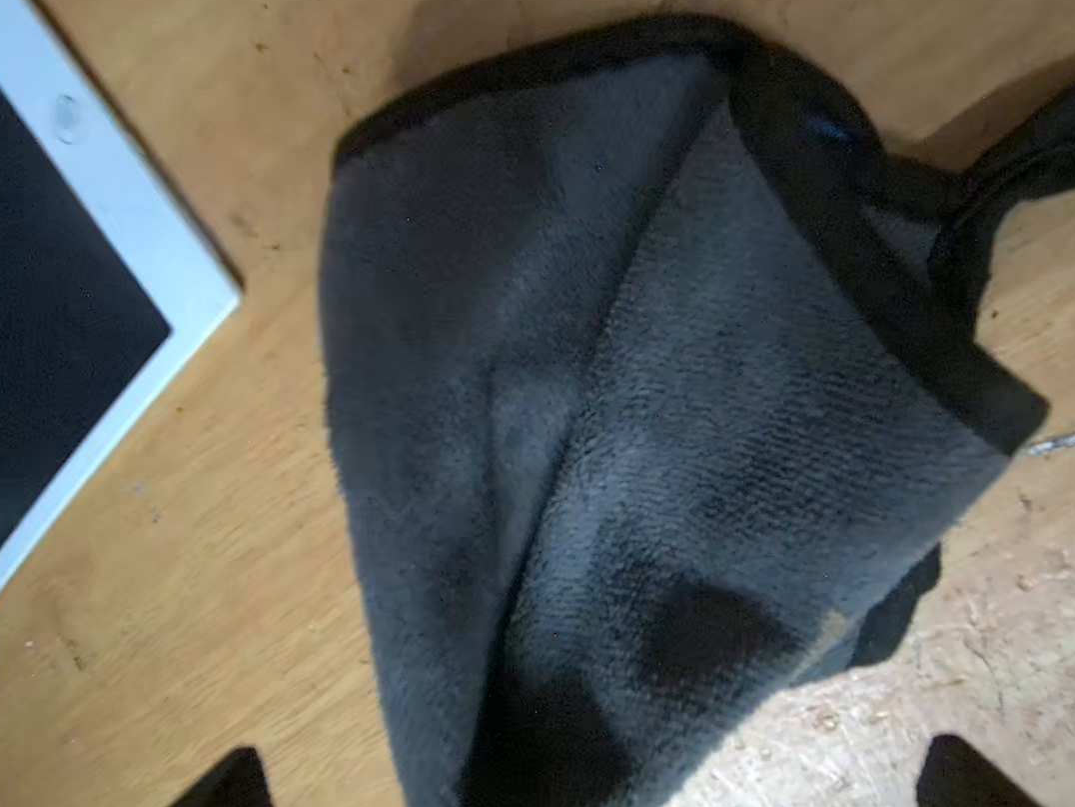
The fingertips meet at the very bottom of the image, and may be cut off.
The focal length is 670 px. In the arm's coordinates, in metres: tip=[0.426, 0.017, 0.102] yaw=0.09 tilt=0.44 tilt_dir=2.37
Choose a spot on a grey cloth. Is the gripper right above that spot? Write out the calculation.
Grey cloth: pixel (603, 382)
Spot straight below the gripper: (632, 646)
Offset right in the image ≈ -0.010 m
Offset up in the image ≈ 0.048 m
Image right, in the arm's axes = (cos(yaw), sin(yaw)) = (cos(0.09), sin(0.09)) = (0.996, 0.090)
Image up, in the arm's axes = (-sin(yaw), cos(yaw)) = (-0.090, 0.996)
Move = offset right × image right + offset up × image up = -0.010 × (0.996, 0.090) + 0.048 × (-0.090, 0.996) = (-0.014, 0.047) m
Goal = tip + move = (0.426, 0.017) + (-0.014, 0.047) = (0.412, 0.064) m
Length of the move = √((-0.014)² + 0.047²) = 0.049 m
Lined up (within 0.02 m)? 0.049 ≥ 0.02, so no
